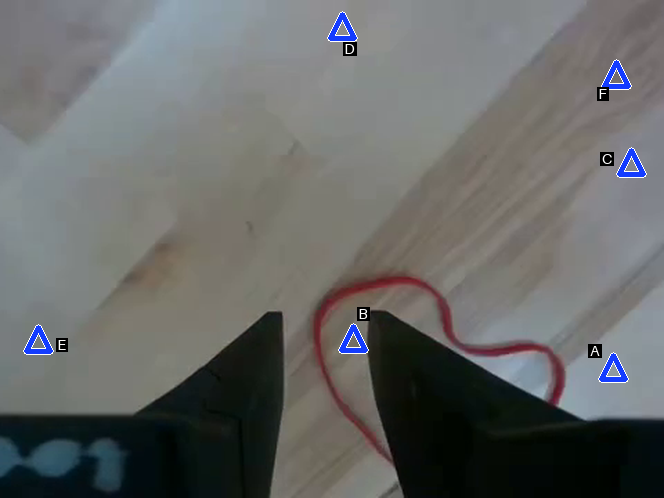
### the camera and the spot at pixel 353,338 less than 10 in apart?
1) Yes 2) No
1

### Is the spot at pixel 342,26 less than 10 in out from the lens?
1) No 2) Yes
2

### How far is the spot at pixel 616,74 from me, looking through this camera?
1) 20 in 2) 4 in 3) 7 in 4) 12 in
3

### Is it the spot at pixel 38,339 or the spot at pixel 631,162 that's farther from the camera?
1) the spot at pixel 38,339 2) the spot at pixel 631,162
2

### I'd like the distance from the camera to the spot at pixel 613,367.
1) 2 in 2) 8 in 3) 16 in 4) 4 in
2

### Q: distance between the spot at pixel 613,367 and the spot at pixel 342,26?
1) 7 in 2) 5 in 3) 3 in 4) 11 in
1

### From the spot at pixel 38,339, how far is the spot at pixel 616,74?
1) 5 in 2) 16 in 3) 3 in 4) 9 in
4

